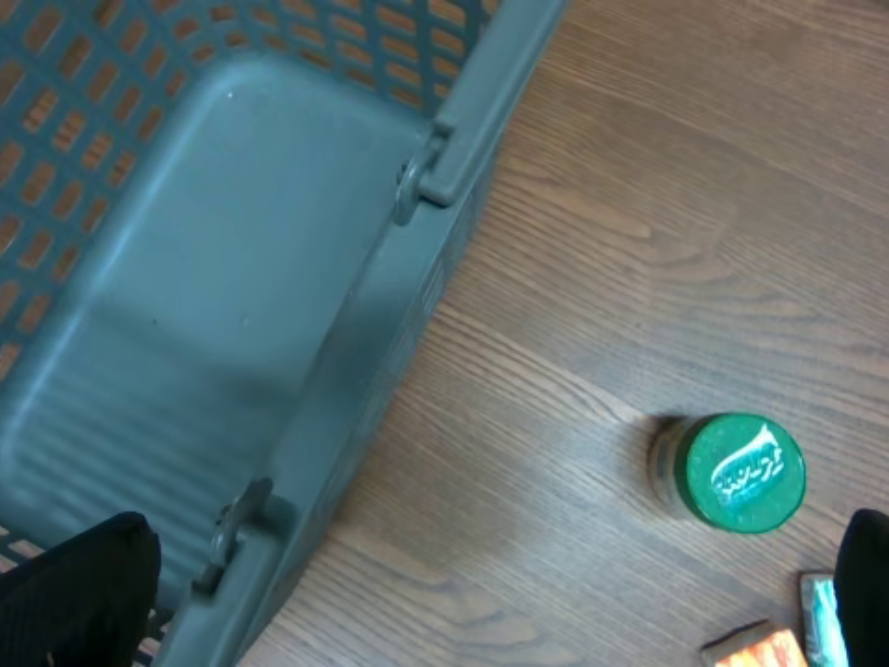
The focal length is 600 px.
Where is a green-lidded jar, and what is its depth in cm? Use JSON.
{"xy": [725, 456], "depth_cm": 32.6}
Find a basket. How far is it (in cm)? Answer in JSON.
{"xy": [186, 173], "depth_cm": 44.1}
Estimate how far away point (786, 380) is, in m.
0.42
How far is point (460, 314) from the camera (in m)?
0.43
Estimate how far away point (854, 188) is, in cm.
44.2
